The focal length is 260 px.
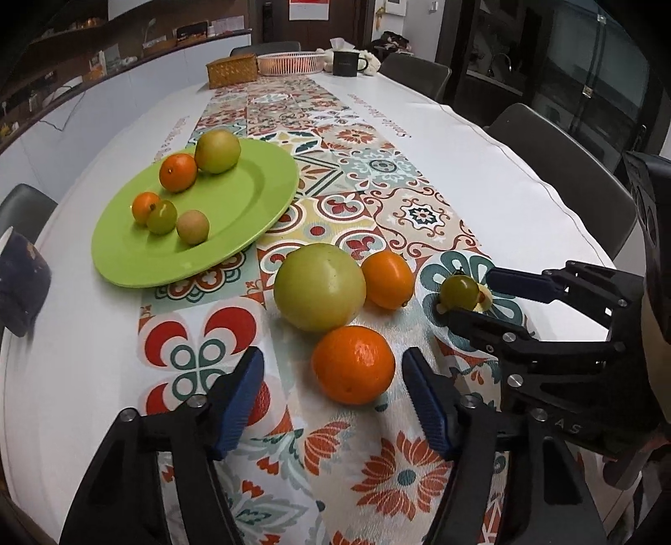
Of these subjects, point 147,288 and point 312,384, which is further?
point 147,288

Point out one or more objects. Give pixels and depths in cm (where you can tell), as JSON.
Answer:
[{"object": "small dark green tomato", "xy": [459, 290], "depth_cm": 14.9}, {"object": "green plate", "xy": [251, 201], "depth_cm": 20.9}, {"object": "dark blue mug", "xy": [21, 284]}, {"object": "big green fruit", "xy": [319, 286], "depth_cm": 12.2}]

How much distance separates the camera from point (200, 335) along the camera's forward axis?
0.15 m

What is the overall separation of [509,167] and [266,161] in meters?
0.38

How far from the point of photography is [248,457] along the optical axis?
10.9cm

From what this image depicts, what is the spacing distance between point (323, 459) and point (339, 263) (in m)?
0.10

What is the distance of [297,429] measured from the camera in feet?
0.39

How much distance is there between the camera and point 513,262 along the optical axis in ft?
0.65

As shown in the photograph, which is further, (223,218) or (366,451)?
(223,218)

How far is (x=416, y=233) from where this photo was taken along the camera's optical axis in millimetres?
206

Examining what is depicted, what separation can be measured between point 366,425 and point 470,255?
0.16m

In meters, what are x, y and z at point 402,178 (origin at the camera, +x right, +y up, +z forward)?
(0.076, 0.116, 0.256)

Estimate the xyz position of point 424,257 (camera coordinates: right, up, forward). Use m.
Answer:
(0.071, 0.022, 0.191)

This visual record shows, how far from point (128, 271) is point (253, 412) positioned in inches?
5.45

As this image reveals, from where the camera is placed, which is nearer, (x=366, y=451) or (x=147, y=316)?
(x=366, y=451)

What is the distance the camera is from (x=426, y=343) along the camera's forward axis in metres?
0.15

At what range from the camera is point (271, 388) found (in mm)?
132

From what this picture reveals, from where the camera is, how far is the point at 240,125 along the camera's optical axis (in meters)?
0.34
